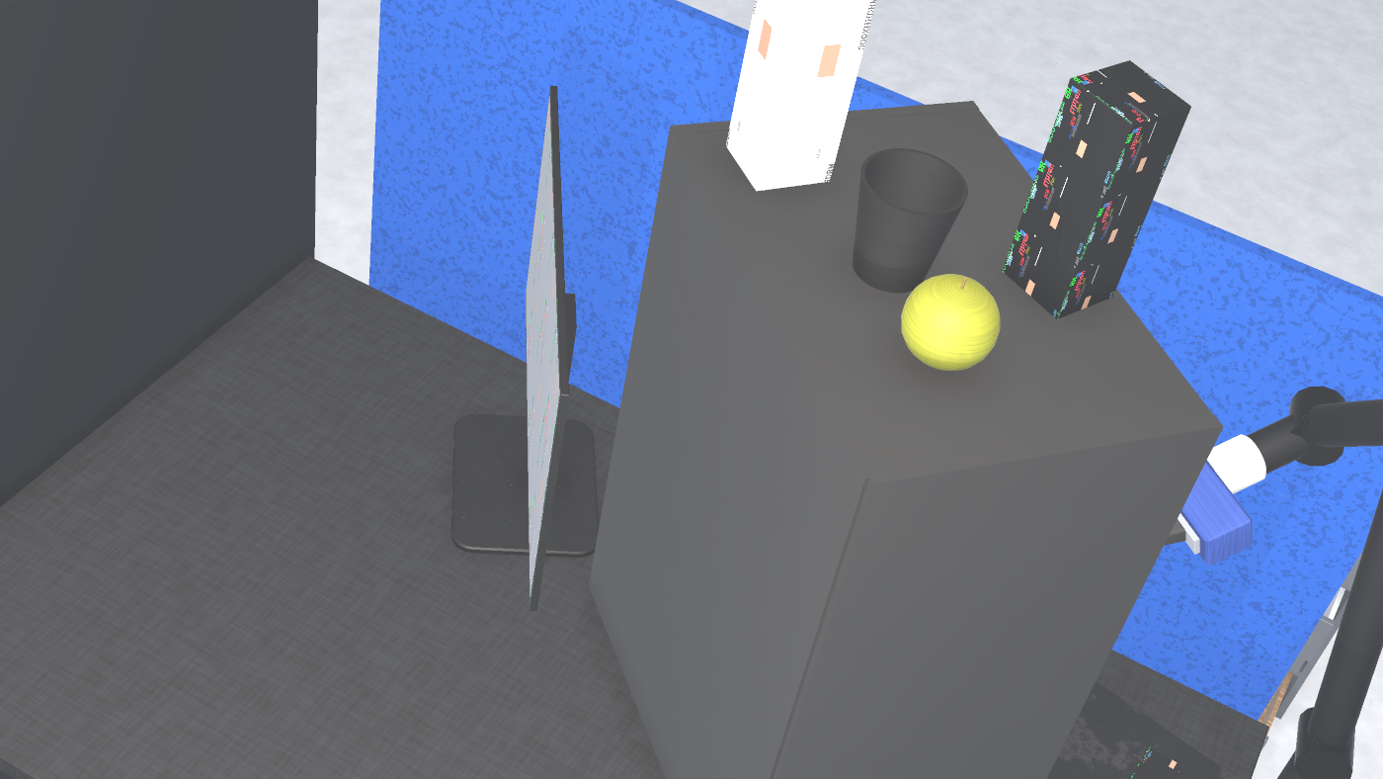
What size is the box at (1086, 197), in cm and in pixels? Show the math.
Actual span ≈ 20.9 cm
Edges: (1042, 306), (1140, 69)
Span in pixels = √((1140 - 1042)² + (306 - 69)²) = 256 px
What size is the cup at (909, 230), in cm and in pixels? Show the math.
Actual span ≈ 11.7 cm
Edges: (904, 292), (917, 150)
Span in pixels = √((917 - 904)² + (292 - 150)²) = 143 px
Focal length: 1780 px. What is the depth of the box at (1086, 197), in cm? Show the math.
Distance = focal length × actual span / span in pixels = 1780 × 20.9 / 256 = 145.3 cm
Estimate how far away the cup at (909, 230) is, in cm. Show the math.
Distance = focal length × actual span / span in pixels = 1780 × 11.7 / 143 = 145.6 cm
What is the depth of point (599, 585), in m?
1.969
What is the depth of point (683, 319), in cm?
161.4
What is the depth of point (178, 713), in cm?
180.4
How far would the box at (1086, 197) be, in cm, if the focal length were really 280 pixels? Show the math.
Distance = focal length × actual span / span in pixels = 280 × 20.9 / 256 = 22.9 cm
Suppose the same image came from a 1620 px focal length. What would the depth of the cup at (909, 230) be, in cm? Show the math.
Distance = focal length × actual span / span in pixels = 1620 × 11.7 / 143 = 132.5 cm
